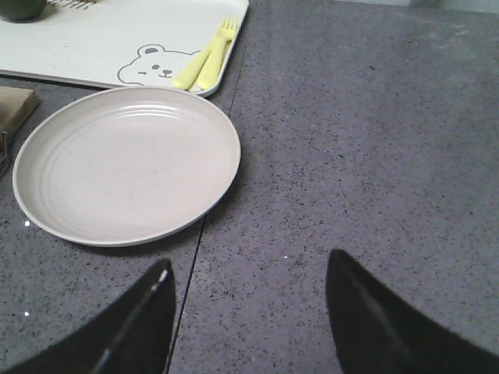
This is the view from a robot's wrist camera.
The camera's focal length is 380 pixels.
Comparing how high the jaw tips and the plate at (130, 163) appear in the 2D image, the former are lower.
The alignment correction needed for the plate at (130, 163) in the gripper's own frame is 11.6 cm to the left and 4.7 cm down.
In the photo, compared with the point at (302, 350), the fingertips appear higher.
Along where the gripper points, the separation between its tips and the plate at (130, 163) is 26.1 cm.
